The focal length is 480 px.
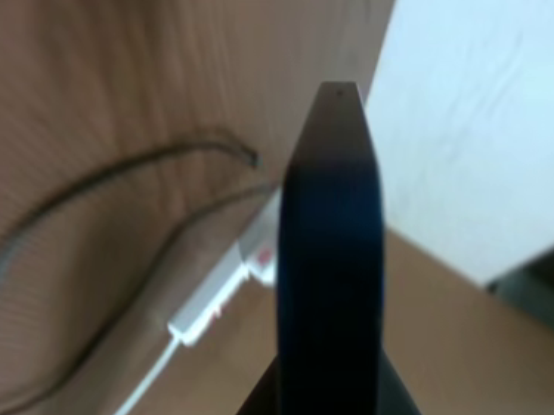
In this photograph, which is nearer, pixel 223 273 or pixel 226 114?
pixel 226 114

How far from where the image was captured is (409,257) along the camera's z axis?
39.72 inches

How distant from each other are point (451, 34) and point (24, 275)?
450mm

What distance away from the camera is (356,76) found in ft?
1.92

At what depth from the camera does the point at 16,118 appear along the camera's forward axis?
19.6 cm

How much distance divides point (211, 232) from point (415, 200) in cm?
49.3

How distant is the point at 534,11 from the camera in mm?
409

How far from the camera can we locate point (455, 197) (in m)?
0.77

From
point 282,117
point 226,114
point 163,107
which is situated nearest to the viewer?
point 163,107

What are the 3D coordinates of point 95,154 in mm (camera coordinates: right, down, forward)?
(-89, -27, 251)

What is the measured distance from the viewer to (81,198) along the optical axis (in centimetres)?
26.6

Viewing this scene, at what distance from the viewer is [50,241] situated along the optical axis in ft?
0.88

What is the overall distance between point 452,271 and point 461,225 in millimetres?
196

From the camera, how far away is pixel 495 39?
0.46m

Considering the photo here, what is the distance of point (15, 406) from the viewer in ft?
1.17

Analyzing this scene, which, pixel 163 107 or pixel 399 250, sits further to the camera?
pixel 399 250

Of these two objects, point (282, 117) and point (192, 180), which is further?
point (282, 117)

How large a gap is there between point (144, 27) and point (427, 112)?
1.614 feet

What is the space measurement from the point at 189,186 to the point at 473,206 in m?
0.54

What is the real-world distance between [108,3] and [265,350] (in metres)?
0.85

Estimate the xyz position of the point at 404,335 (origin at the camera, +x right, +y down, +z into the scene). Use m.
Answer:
(0.257, 0.259, 0.950)

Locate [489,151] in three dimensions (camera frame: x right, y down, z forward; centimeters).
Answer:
(28.7, -7.6, 61.5)

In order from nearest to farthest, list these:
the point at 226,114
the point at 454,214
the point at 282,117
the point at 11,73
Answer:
the point at 11,73, the point at 226,114, the point at 282,117, the point at 454,214
